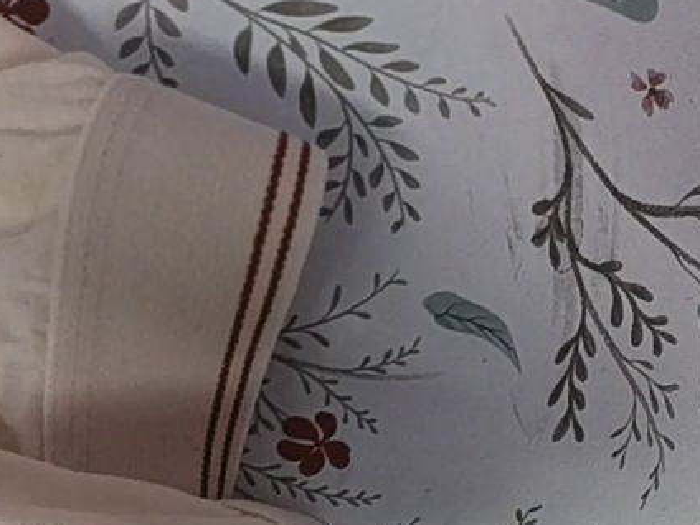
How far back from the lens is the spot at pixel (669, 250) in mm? around 110 mm
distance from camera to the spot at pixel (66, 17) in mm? around 91 mm
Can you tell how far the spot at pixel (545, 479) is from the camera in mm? around 113 mm
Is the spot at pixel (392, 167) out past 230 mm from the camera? no
